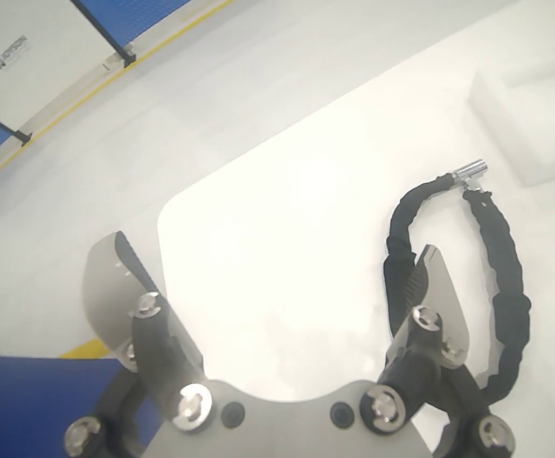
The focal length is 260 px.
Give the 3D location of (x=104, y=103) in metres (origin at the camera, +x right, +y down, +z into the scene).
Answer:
(-1.548, -1.121, 2.335)

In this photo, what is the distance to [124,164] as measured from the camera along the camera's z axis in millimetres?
1819

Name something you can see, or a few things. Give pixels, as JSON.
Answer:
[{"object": "chain", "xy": [501, 287]}]

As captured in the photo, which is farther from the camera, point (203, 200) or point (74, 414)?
point (74, 414)

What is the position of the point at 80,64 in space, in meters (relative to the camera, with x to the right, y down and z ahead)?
(-1.854, -1.547, 2.409)

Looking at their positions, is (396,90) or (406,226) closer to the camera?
(406,226)

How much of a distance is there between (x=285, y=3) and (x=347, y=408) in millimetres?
2548

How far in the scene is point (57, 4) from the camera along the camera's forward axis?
197.9 centimetres

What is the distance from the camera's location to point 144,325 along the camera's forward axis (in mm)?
82

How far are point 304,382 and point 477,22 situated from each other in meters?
0.618

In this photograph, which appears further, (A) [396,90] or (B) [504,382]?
(A) [396,90]

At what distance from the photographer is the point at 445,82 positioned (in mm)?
371

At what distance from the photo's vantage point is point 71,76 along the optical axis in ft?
8.087

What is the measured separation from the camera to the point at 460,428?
0.066m

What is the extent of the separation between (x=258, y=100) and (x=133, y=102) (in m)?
1.233

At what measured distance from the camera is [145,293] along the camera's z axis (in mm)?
93

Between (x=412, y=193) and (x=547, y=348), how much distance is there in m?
0.201

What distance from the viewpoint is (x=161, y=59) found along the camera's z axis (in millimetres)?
2270
